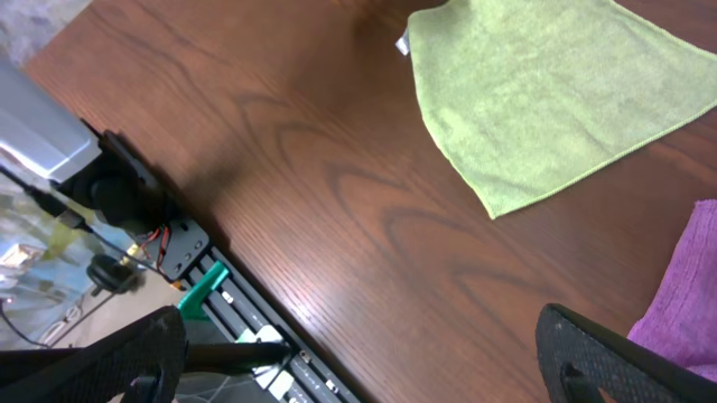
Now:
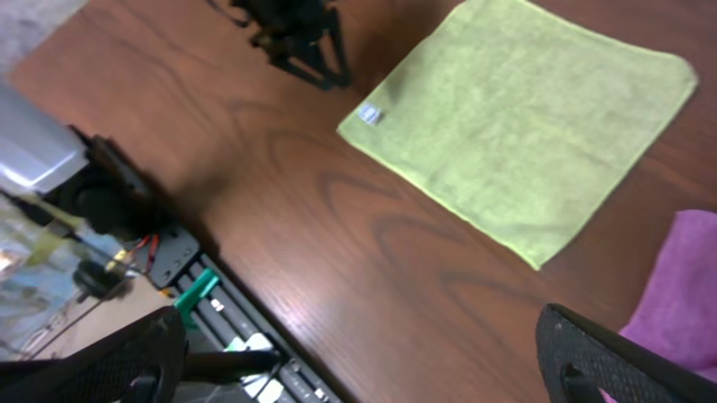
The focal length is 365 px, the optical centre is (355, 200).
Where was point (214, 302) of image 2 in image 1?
[225, 295]
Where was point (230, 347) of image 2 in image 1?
[241, 339]
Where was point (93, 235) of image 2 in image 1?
[106, 229]
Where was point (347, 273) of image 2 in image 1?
[357, 265]
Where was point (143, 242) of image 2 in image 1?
[155, 235]
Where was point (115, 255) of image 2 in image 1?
[128, 249]
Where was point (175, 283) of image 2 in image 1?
[186, 276]
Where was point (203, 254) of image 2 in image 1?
[213, 247]
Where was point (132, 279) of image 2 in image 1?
[144, 272]
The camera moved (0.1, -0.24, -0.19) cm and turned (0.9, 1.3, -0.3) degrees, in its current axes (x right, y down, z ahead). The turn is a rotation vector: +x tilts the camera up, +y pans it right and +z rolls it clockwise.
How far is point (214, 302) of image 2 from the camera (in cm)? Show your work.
Same point in image 1: (225, 295)
Lens distortion: small
With the camera's turn undone = (225, 295) rotated by (-0.9, -1.3, 0.3) degrees = (214, 301)
Shift in y = 301 − 302 = -1 px, too small to triangulate
Estimated depth ≈ 42.3 cm
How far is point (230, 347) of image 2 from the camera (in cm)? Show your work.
Same point in image 1: (241, 339)
Lens distortion: small
With the camera's turn undone = (241, 339) rotated by (-0.9, -1.3, 0.3) degrees = (230, 346)
Shift in y = 346 − 347 = -1 px, too small to triangulate
Estimated depth ≈ 40.1 cm
